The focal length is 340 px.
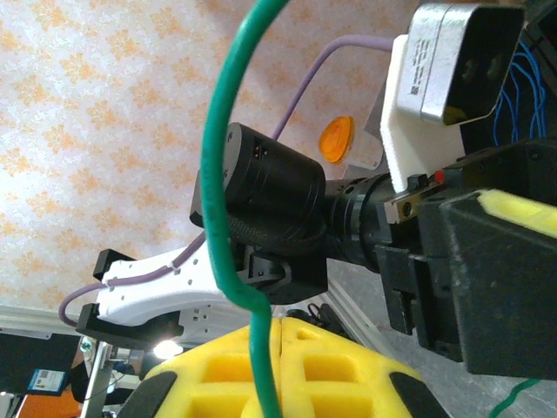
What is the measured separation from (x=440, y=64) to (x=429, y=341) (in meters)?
0.11

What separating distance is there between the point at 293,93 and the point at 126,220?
1.562ft

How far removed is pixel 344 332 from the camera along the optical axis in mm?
647

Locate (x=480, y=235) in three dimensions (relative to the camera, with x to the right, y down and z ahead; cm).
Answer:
(5.8, 0.9, 9.9)

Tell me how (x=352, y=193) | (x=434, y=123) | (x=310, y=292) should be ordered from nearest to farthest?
(x=434, y=123) < (x=352, y=193) < (x=310, y=292)

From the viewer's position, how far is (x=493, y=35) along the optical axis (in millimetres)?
131

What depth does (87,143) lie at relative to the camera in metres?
0.69

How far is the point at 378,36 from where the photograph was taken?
2.622 ft

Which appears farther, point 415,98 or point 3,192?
point 3,192

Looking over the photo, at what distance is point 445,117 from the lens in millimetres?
137

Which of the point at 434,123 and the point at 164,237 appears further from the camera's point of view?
the point at 164,237

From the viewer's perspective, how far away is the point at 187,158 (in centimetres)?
75.6

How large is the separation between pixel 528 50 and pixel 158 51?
2.016 feet

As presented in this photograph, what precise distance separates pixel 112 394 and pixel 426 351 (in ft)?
4.13

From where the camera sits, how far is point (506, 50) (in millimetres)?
139

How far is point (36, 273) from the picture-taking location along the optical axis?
0.74 meters

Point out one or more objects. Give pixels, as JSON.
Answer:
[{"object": "green cable", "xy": [213, 148]}]

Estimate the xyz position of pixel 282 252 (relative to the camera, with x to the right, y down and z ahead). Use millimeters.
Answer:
(0, 28, 208)
